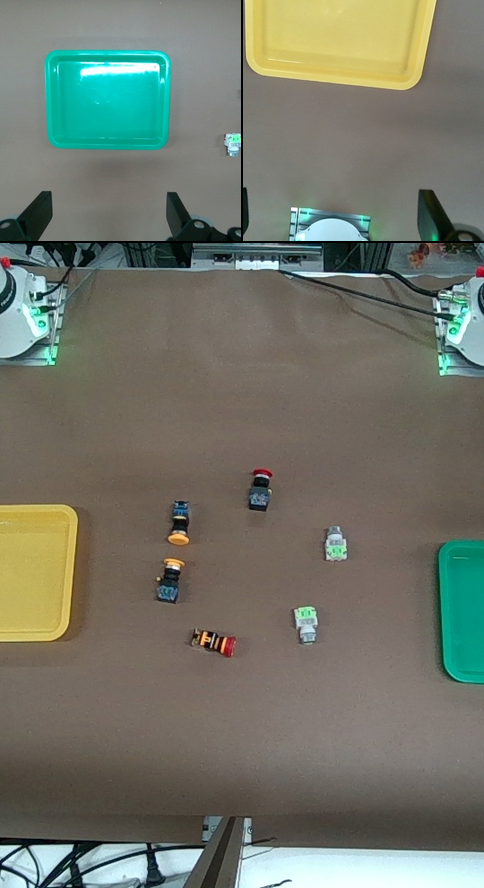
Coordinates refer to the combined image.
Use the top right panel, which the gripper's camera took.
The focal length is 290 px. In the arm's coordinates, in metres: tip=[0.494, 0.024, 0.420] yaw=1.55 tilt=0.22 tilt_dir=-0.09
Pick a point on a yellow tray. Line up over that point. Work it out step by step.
Yellow tray: pixel (343, 3)
Spot straight below the gripper: (350, 50)
Gap right in the picture ≈ -0.012 m
Gap up in the picture ≈ 0.089 m
Picture right, in the arm's axes = (cos(yaw), sin(yaw)) = (cos(1.55), sin(1.55)) = (0.021, 1.000)
Picture up, in the arm's axes = (-sin(yaw), cos(yaw)) = (-1.000, 0.021)
Move = gap right · picture right + gap up · picture up = -0.012 · (0.021, 1.000) + 0.089 · (-1.000, 0.021) = (-0.089, -0.010) m
Goal = tip + move = (0.494, 0.024) + (-0.089, -0.010) = (0.405, 0.014) m
Length of the move = √((-0.089)² + (-0.010)²) = 0.090 m
Lined up already (within 0.02 m)? 0.090 ≥ 0.02, so no
